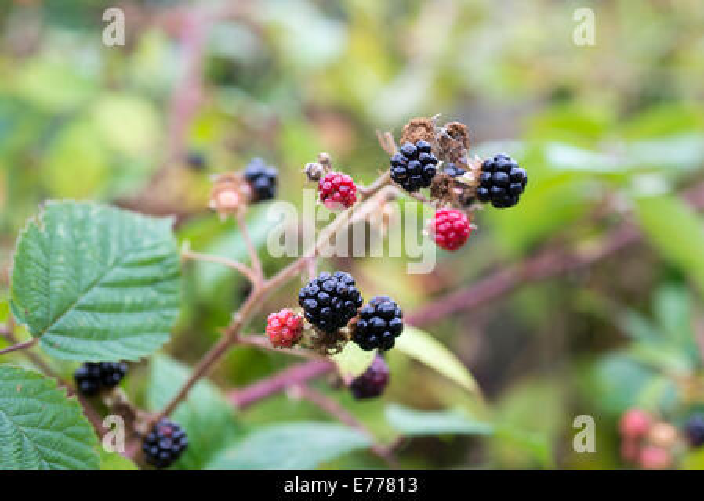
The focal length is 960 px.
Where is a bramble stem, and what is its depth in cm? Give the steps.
Pixel: (267, 291)
Opposite edges: (157, 417), (383, 176)
Size in pixels = sqrt((383 - 157)^2 + (417 - 176)^2) = 330 px
Physical size ≈ 10.3 cm
Depth = focal length * physical size / size in pixels = 960 * 10.3 / 330 = 30.0 cm
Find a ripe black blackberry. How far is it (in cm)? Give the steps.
Pixel: (330, 301)
Opposite edges: (306, 318), (353, 284)
Size in pixels = sqrt((353 - 306)^2 + (318 - 284)^2) = 58 px
Physical size ≈ 1.6 cm
Depth = focal length * physical size / size in pixels = 960 * 1.6 / 58 = 26.5 cm
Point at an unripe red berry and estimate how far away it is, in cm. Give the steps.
Pixel: (450, 229)
Opposite edges: (446, 209), (455, 249)
Size in pixels = sqrt((455 - 446)^2 + (249 - 209)^2) = 41 px
Physical size ≈ 1.2 cm
Depth = focal length * physical size / size in pixels = 960 * 1.2 / 41 = 28.1 cm
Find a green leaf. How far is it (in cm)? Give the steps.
Pixel: (96, 282)
Opposite edges: (14, 259), (177, 304)
Size in pixels = sqrt((177 - 14)^2 + (304 - 259)^2) = 169 px
Physical size ≈ 5.4 cm
Depth = focal length * physical size / size in pixels = 960 * 5.4 / 169 = 30.7 cm
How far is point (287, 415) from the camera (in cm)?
42.9
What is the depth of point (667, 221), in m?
0.455
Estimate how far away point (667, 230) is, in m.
0.460
